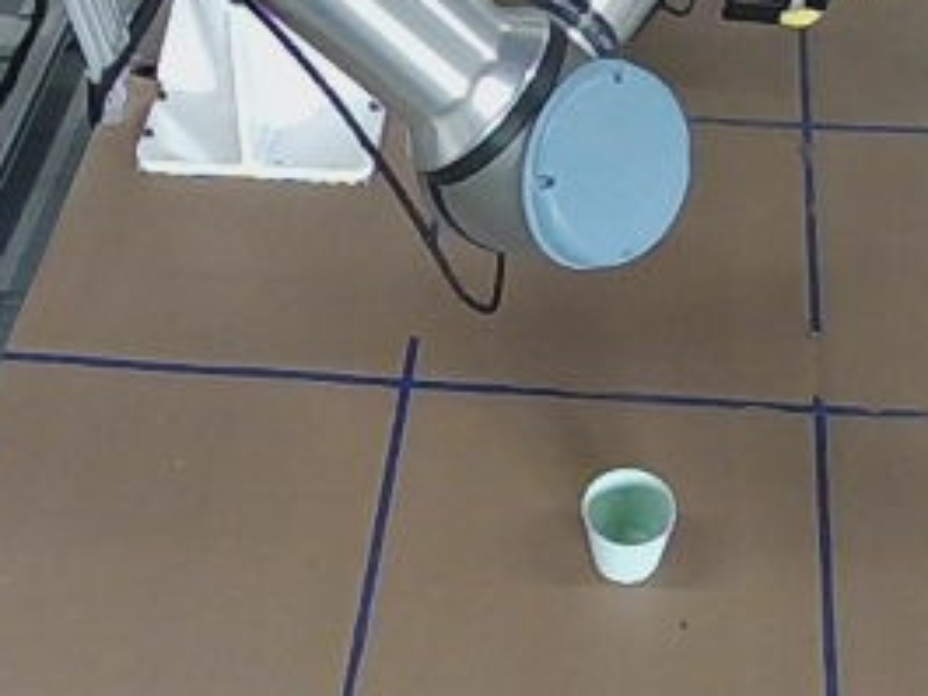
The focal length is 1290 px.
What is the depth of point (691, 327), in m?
1.29
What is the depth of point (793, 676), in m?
1.08
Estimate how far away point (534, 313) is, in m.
1.30
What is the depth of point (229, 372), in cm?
126.0
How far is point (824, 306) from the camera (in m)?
1.31
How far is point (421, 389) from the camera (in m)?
1.25
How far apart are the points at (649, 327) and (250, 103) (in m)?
0.49
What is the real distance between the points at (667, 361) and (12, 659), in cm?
64.6
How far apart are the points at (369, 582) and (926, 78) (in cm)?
88.9
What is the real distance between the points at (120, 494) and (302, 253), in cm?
32.1
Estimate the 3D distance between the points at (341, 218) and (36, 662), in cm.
55.1
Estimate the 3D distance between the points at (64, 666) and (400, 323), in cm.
45.1
